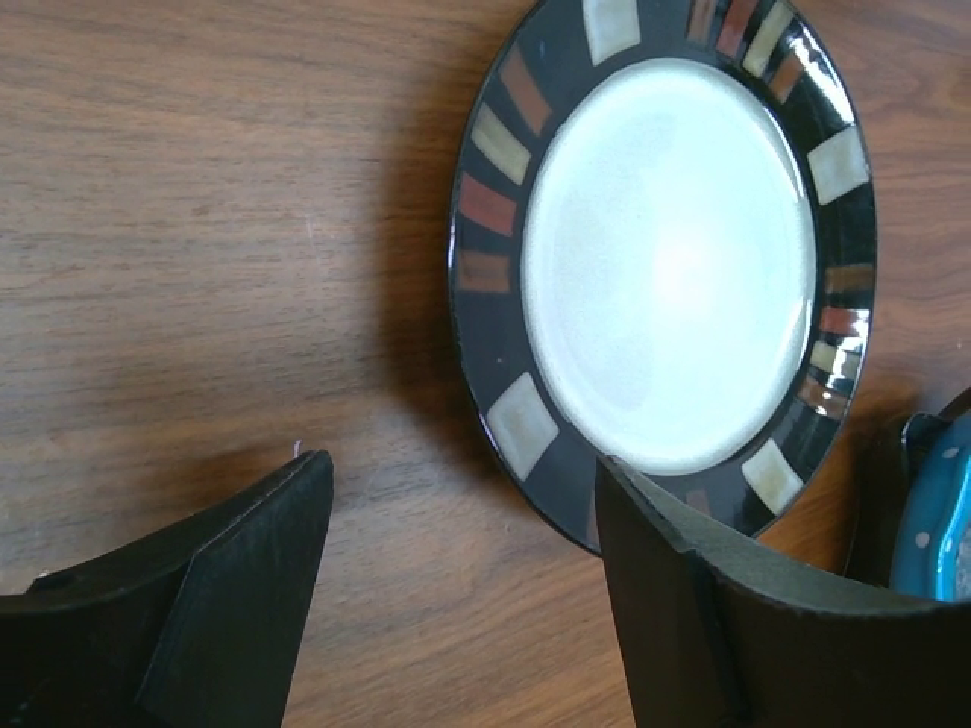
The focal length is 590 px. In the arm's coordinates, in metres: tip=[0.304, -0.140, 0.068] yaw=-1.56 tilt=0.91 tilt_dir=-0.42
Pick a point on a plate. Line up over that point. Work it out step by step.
Plate: pixel (662, 219)
Where the gripper would land: (387, 435)
Error right in the image ≈ 0.102 m
Error up in the image ≈ 0.079 m
Image right, in the arm's axes = (cos(yaw), sin(yaw)) = (cos(-1.56), sin(-1.56)) = (0.011, -1.000)
Image up, in the arm's axes = (-sin(yaw), cos(yaw)) = (1.000, 0.011)
Move = error right * image right + error up * image up = 0.102 * (0.011, -1.000) + 0.079 * (1.000, 0.011) = (0.080, -0.101) m
New position = tip + move = (0.304, -0.140) + (0.080, -0.101) = (0.384, -0.241) m
Length of the move = sqrt(0.080^2 + (-0.101)^2) = 0.129 m
Lined up before the move (within 0.02 m)? 0.129 >= 0.02, so no
